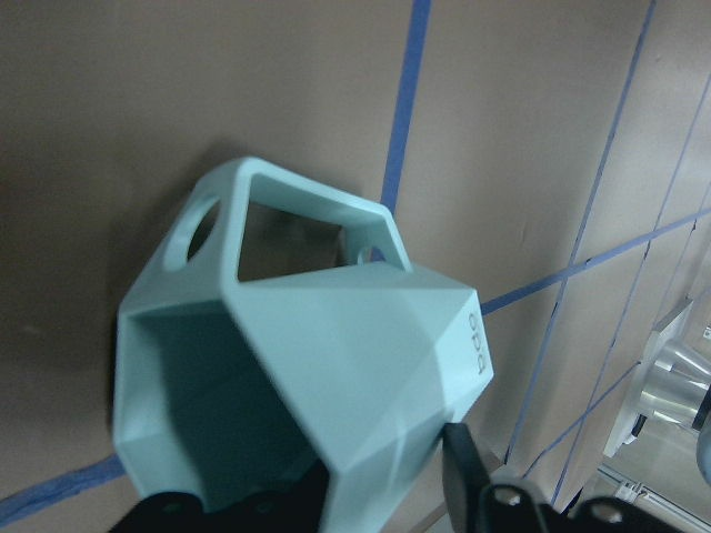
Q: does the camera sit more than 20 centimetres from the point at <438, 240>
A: Yes.
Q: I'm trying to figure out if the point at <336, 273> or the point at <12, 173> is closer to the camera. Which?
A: The point at <12, 173>.
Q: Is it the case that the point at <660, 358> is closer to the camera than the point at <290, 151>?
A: No.
